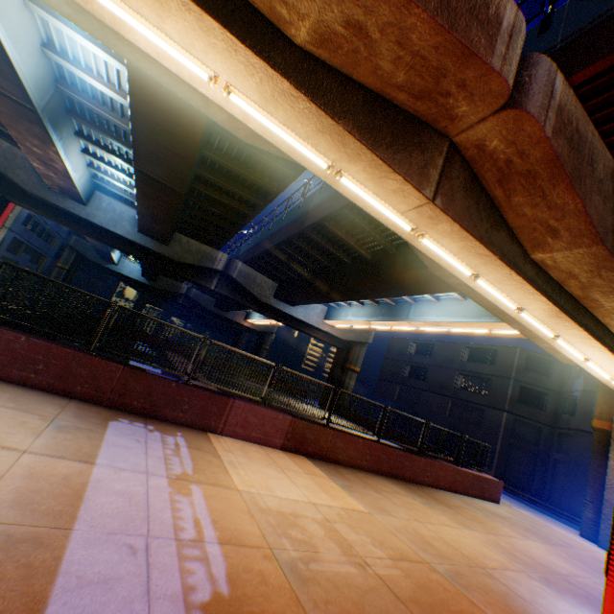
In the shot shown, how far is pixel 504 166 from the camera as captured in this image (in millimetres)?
6324

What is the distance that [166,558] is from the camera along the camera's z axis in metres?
3.01

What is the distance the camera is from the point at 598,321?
9.47m

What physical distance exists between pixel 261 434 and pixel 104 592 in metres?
6.19

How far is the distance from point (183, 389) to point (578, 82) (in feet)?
34.8

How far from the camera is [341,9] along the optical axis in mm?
4203

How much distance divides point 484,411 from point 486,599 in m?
28.4

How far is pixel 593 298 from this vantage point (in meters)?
8.46

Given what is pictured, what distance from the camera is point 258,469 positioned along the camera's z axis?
254 inches

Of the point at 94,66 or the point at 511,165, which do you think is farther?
the point at 94,66

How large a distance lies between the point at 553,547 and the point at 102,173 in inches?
1026

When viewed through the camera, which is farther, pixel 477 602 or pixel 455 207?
pixel 455 207

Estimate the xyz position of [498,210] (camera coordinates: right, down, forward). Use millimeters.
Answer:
(4479, -2256, 7184)

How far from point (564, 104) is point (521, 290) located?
418 centimetres

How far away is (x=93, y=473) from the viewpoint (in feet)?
13.2

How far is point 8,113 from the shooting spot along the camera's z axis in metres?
12.2

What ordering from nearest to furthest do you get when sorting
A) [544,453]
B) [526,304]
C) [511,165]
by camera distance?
[511,165] → [526,304] → [544,453]

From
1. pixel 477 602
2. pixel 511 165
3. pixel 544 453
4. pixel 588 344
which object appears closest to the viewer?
pixel 477 602

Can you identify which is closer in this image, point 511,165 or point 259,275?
point 511,165

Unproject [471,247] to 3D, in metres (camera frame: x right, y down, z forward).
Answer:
(3.83, -1.37, 7.15)

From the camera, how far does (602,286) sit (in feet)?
25.6

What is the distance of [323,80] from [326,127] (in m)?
0.68

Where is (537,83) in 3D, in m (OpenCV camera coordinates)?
(4.17, -4.03, 5.55)
